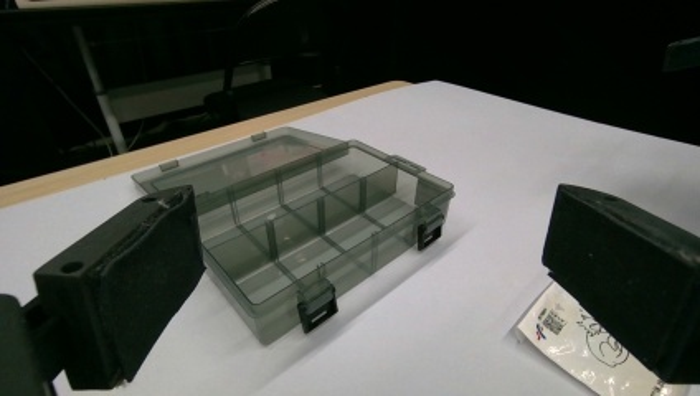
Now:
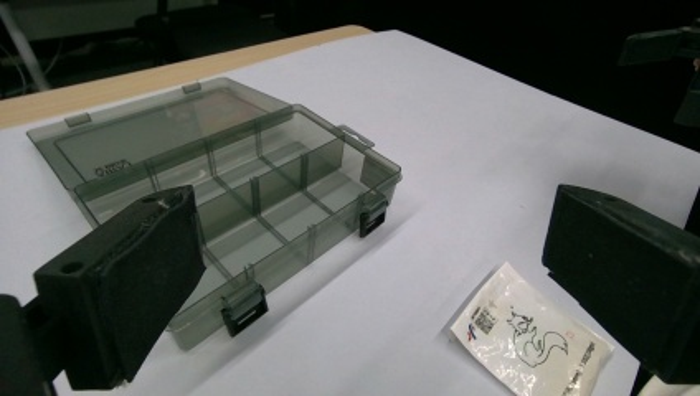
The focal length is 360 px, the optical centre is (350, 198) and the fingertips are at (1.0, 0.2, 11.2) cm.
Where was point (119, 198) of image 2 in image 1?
[206, 223]
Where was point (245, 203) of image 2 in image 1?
[311, 225]
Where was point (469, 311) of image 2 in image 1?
[535, 311]
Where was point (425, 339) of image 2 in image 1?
[493, 339]
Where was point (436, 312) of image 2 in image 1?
[502, 315]
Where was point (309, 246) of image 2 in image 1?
[372, 257]
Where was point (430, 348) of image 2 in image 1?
[499, 348]
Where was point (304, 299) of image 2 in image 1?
[370, 304]
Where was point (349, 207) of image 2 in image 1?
[406, 218]
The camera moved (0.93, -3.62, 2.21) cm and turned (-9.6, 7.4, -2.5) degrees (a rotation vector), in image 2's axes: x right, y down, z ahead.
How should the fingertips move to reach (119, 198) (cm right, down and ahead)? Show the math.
In image 1: (206, 223)
Lens distortion: small
Without the rotation = (206, 223) rotated by (9.6, -7.4, 2.5) degrees = (148, 154)
Disparity in y = 154 - 198 = -44 px
Pixels from centre = 154 - 198 = -44 px
Depth = (focal length * move down - pixels from centre * move ahead) / disparity = (360 * (-3.62) - (-44) * 2.21) / (-44) = (-1303.2 - (-97.24)) / (-44) = -1205.96 / (-44) = 27.4 cm
Right of the camera: about -17.8 cm
Down from the camera: about 0.0 cm
From the fingertips = (right, down, depth) - fingertips = (-17.8, 0.0, 27.4) - (1.0, 0.2, 11.2) = (-18.8, -0.2, 16.2) cm
Between the fingers? no
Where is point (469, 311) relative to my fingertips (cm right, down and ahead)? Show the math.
In image 1: (535, 311)
Lens distortion: small
Without the rotation = (535, 311) rotated by (9.6, -7.4, 2.5) degrees = (471, 249)
Disparity in y = 249 - 311 = -62 px
Pixels from centre = 249 - 198 = 51 px
Depth = (focal length * move down - pixels from centre * move ahead) / disparity = (360 * (-3.62) - 51 * 2.21) / (-62) = (-1303.2 - 112.71) / (-62) = -1415.91 / (-62) = 22.8 cm
Right of the camera = (x - centre x) * depth / focal length = (469 - 350) * 22.8 / 360 = 7.5 cm
Down from the camera = (y - centre y) * depth / focal length = (311 - 198) * 22.8 / 360 = 7.2 cm
From the fingertips = (right, down, depth) - fingertips = (7.5, 7.2, 22.8) - (1.0, 0.2, 11.2) = (6.5, 7.0, 11.6) cm
Between the fingers? no
